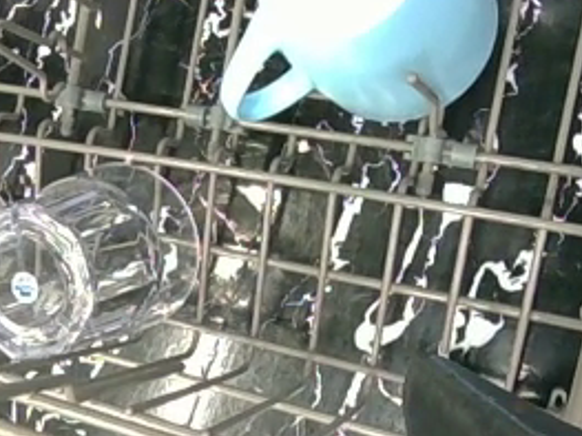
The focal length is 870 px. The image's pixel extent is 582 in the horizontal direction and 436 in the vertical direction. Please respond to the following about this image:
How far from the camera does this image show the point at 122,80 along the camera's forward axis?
19.02 inches

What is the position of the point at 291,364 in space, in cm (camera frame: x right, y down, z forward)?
(-0.1, 7.5, 44.8)

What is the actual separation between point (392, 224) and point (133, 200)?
128 millimetres

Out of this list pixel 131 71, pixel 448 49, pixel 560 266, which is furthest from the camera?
pixel 131 71

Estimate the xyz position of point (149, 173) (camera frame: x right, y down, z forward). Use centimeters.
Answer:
(-7.0, -2.2, 42.3)

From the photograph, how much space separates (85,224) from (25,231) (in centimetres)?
2.5

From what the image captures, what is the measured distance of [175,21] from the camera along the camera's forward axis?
47.5 cm

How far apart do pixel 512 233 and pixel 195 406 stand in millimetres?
184

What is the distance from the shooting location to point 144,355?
47.3 cm

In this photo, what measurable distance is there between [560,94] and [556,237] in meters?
0.065

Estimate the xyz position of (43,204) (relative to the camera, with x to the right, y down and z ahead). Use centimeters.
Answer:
(-10.3, -0.6, 35.1)

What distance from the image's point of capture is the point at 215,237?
46.4cm

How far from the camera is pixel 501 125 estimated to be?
0.421 meters

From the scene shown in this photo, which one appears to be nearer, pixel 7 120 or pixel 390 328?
pixel 390 328

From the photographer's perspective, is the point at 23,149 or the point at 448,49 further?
the point at 23,149

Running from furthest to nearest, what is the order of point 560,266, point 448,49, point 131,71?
point 131,71, point 560,266, point 448,49

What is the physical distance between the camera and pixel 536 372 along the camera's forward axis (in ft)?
1.351

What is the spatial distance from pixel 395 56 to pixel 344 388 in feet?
0.627

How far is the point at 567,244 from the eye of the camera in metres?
0.412

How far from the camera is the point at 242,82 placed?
1.149ft

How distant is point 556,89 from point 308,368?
6.94 inches

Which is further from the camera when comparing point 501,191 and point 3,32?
point 3,32

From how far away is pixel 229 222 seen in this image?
1.515 feet
